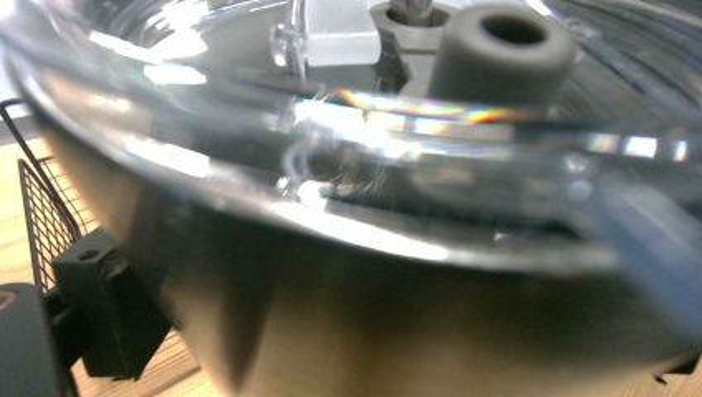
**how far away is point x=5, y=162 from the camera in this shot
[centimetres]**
37.0 cm

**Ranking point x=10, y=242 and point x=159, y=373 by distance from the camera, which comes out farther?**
Point x=10, y=242

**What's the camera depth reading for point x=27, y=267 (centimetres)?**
27.8 cm

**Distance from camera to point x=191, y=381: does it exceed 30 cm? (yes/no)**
No

